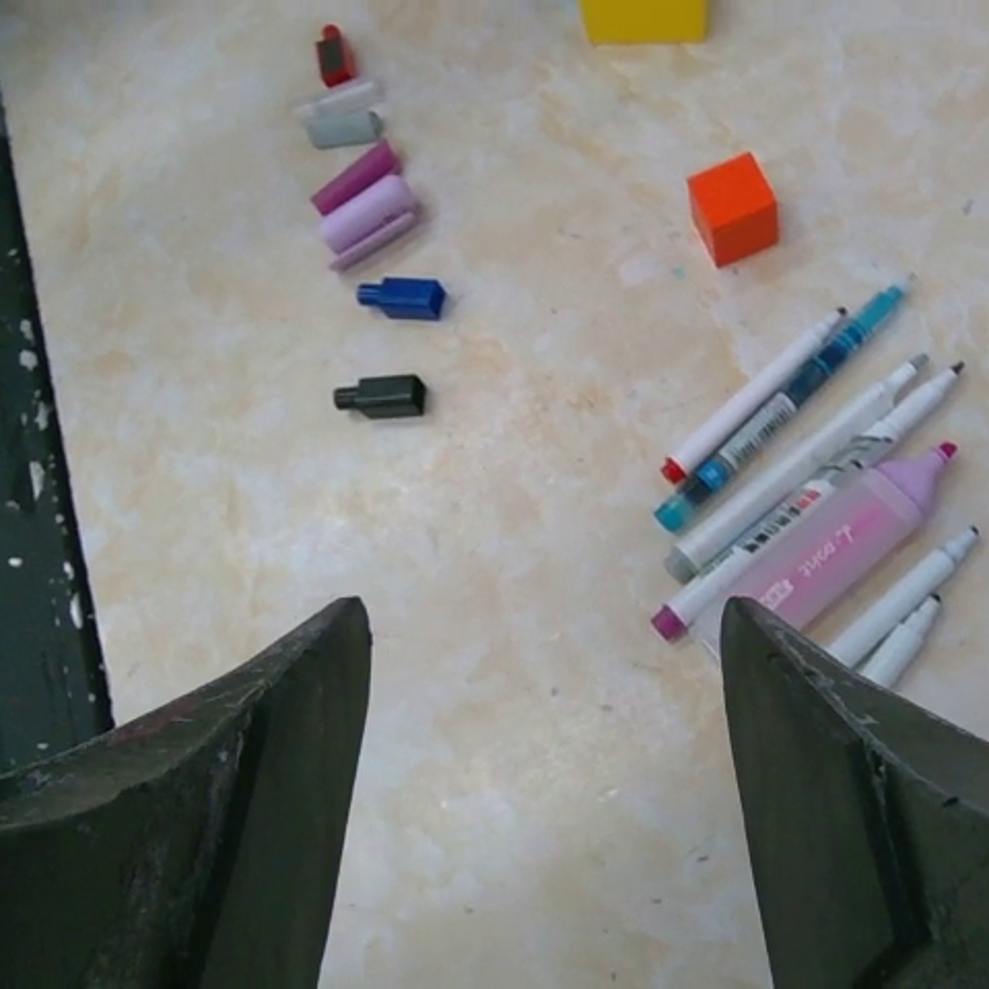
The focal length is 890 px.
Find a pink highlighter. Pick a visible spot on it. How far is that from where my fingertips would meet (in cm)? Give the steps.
Where the fingertips would meet: pixel (545, 624), depth: about 14.9 cm
Pink highlighter: pixel (833, 547), depth: about 27.5 cm
Ahead = object depth - fingertip depth = 27.5 - 14.9 = 12.6 cm
Right of the fingertips: about 8.5 cm
Down from the fingertips: about -0.6 cm
Total distance = sqrt(ahead^2 + right^2 + down^2) = sqrt(12.6^2 + 8.5^2 + (-0.6)^2) = 15.2 cm
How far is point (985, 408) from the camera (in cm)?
29.3
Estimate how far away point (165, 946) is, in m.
0.07
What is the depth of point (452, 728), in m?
0.30
